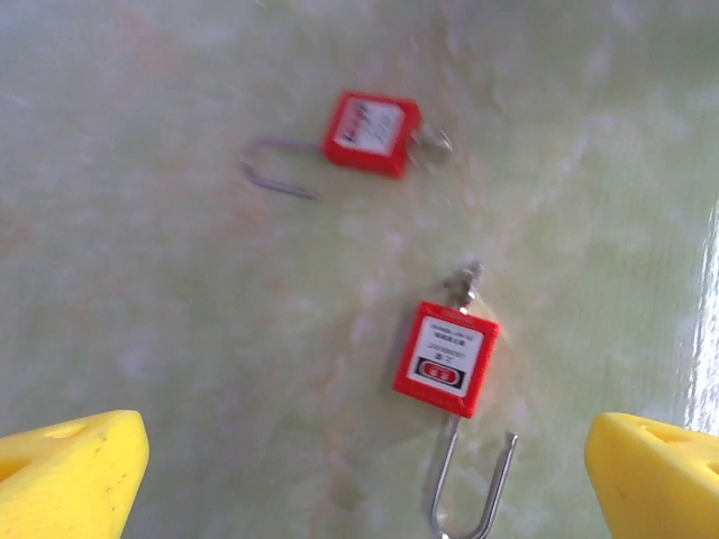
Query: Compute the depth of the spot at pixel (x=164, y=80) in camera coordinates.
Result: Roughly 12.5 inches
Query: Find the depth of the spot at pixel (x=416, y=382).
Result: Roughly 8.1 inches
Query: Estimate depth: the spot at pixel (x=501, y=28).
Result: Roughly 9.9 inches
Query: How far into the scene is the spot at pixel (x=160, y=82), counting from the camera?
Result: Roughly 12.5 inches
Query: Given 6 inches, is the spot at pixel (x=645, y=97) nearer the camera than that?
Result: No
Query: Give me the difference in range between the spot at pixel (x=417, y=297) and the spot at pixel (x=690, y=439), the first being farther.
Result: Roughly 6.1 inches
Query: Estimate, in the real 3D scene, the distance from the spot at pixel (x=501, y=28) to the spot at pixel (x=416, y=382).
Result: Roughly 8.0 inches
